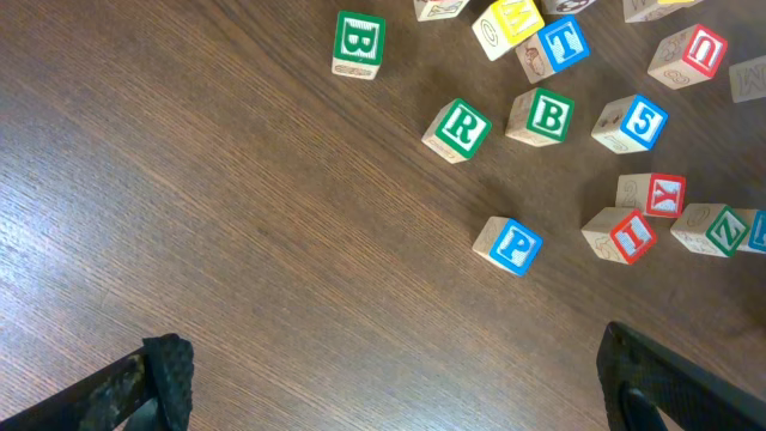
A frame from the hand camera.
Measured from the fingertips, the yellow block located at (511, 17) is 9.7 in away.
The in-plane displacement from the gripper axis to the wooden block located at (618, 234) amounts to 6.7 in to the right and 2.4 in down.
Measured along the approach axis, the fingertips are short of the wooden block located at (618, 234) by 6.8 in.
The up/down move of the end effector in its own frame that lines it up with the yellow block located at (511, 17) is 3.1 in up.
